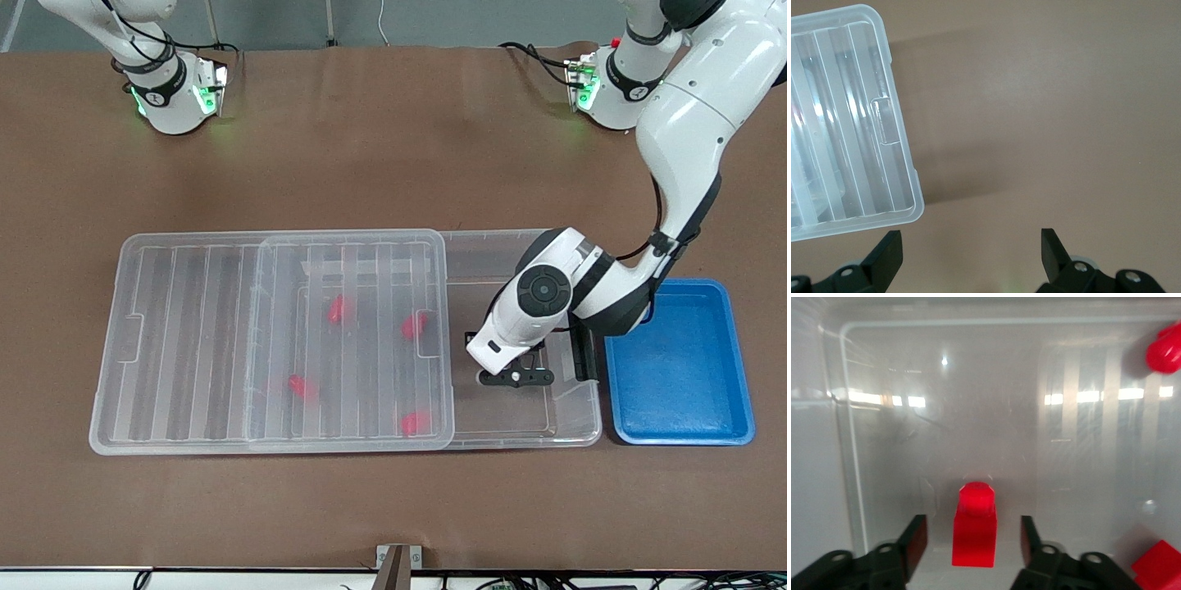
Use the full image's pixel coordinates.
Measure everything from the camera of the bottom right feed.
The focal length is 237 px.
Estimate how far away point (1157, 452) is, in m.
0.187
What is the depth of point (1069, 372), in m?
0.177
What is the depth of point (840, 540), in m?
0.197
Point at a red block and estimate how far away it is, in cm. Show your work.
Pixel: (974, 531)
Endpoints: (972, 567), (977, 481)
Size in the image = √((977 - 972)² + (567 - 481)²) = 86 px
True size ≈ 6.0 cm
Depth = focal length · true size / size in the image = 237 · 6.0 / 86 = 16.5 cm
